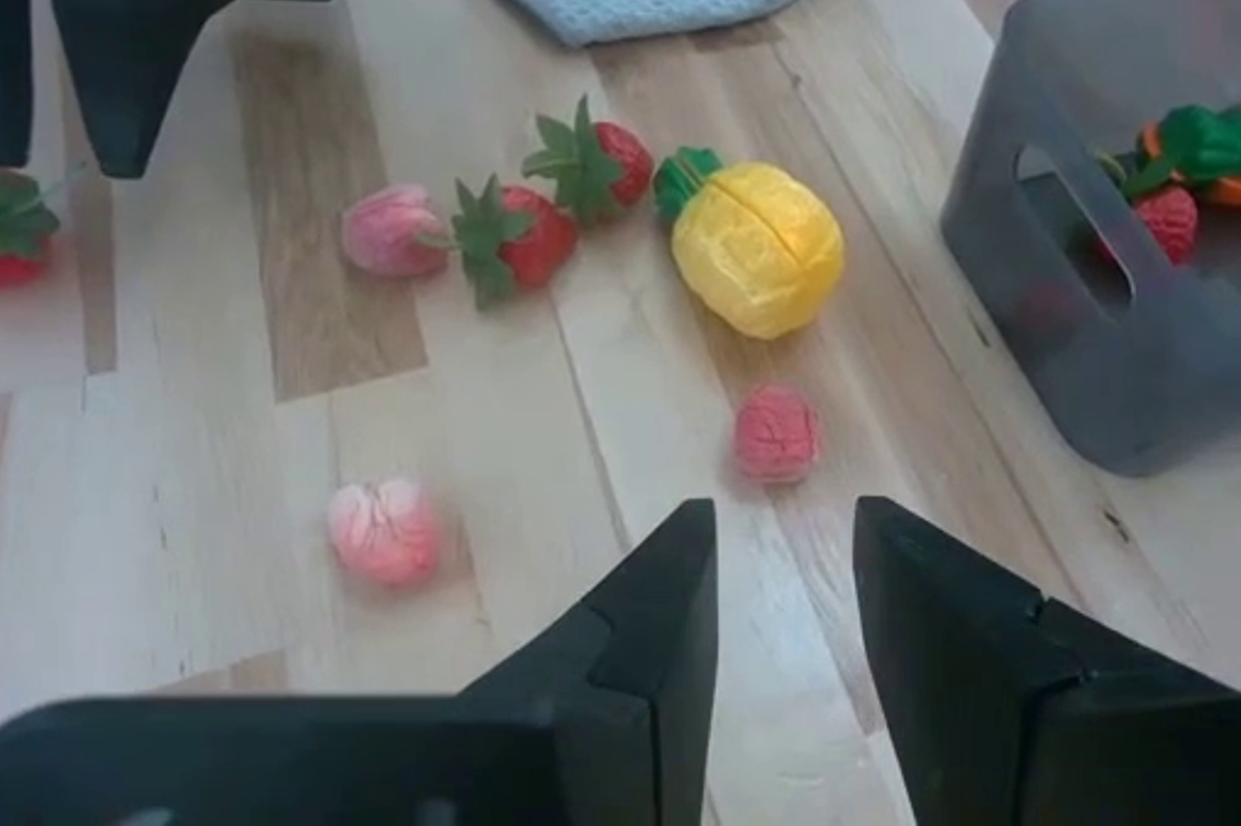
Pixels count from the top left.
To grasp the red strawberry seen at (516, 235), what opening width is needed? Roughly is fine. Write numbers in words.
Answer: Three centimetres.
To grasp the fruit seen at (753, 228), what opening width is needed? Roughly is fine. Write numbers in words.
Answer: Five centimetres.
the depth at the red strawberry seen at (516, 235)? Roughly is fine. Write numbers in words.
Answer: Twenty-five centimetres.
